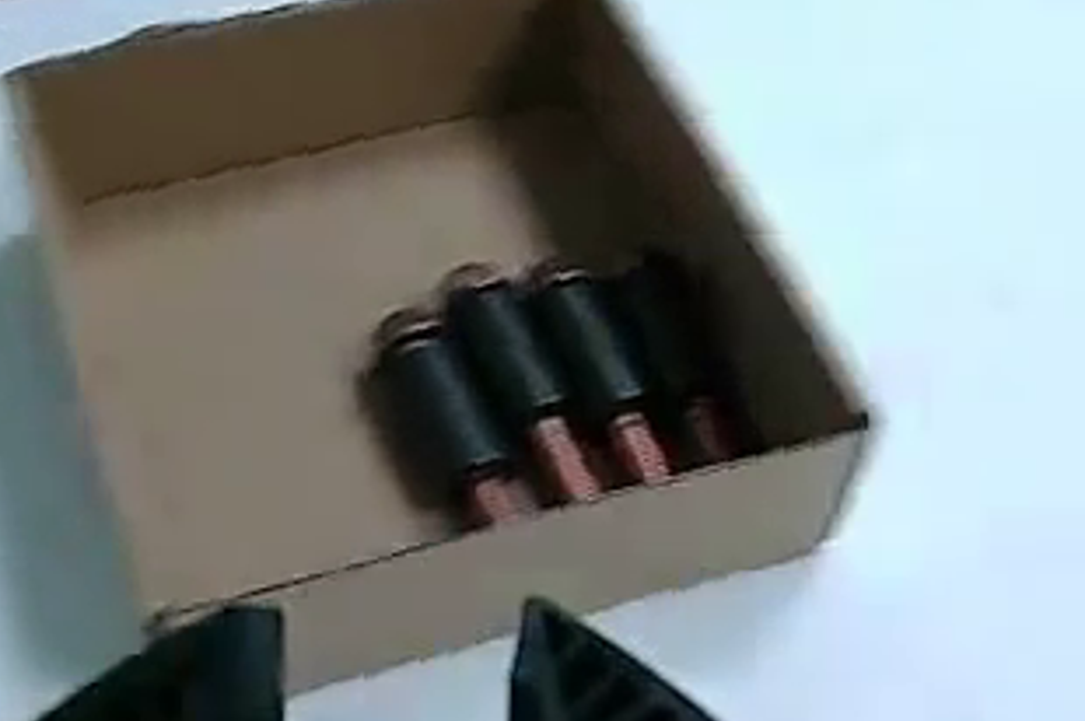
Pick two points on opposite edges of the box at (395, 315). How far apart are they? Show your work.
Real size ≈ 14.9 cm
Endpoints: (82, 399), (752, 220)
Apparent size = √((752 - 82)² + (399 - 220)²) = 693 px
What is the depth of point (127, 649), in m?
0.343
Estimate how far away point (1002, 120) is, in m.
0.425
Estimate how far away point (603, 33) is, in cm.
39.2
